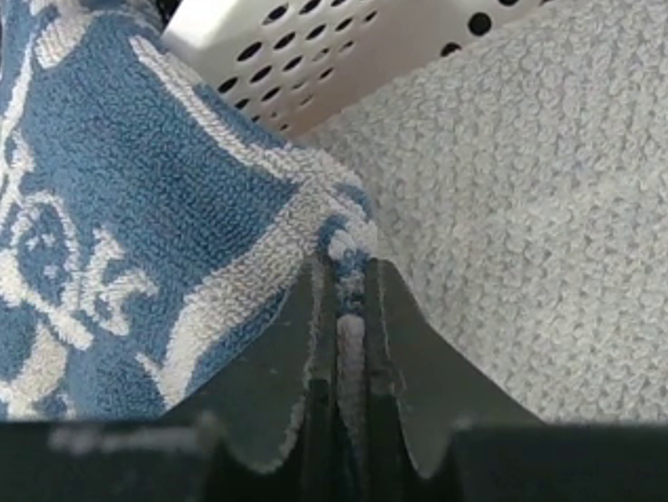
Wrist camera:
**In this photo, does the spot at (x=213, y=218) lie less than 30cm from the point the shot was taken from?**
Yes.

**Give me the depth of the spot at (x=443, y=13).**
22.0cm.

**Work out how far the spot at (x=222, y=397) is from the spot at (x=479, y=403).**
2.6cm.

